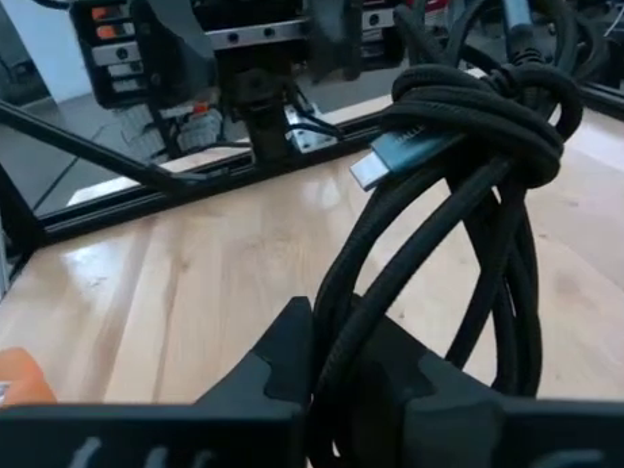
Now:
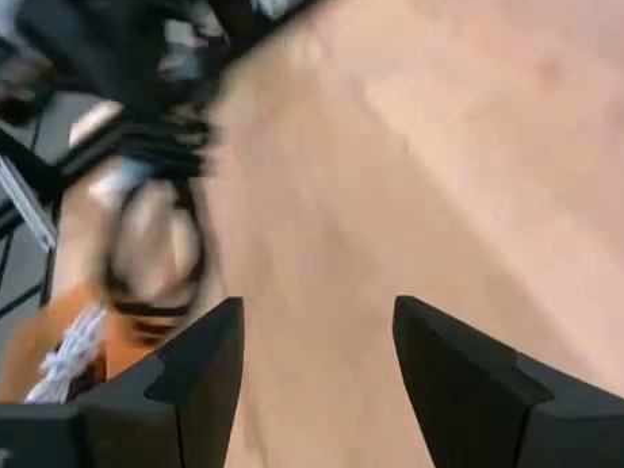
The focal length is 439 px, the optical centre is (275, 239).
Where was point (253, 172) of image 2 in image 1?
[233, 293]
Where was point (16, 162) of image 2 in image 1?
[2, 206]
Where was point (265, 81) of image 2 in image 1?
[276, 209]
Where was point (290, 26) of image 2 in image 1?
[315, 168]
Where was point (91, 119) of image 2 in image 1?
[97, 190]
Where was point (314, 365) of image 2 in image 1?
out of view
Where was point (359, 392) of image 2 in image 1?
out of view
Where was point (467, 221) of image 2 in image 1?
hidden
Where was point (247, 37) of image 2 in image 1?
[272, 164]
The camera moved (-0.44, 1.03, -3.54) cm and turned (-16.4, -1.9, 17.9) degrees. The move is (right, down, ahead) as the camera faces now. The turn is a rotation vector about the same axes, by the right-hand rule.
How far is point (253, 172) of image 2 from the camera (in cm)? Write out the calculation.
Match in image 1: (233, 293)
Lens distortion: small
Corrected for the turn = (233, 293) rotated by (16.4, 1.9, -17.9) degrees = (246, 177)
Shift in x = 246 - 253 = -7 px, too small to triangulate
Depth by eye ≈ 42.1 cm
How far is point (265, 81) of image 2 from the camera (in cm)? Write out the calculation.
Match in image 1: (276, 209)
Lens distortion: small
Corrected for the turn = (276, 209) rotated by (16.4, 1.9, -17.9) degrees = (261, 78)
Shift in x = 261 - 265 = -4 px, too small to triangulate
Depth by eye ≈ 49.6 cm
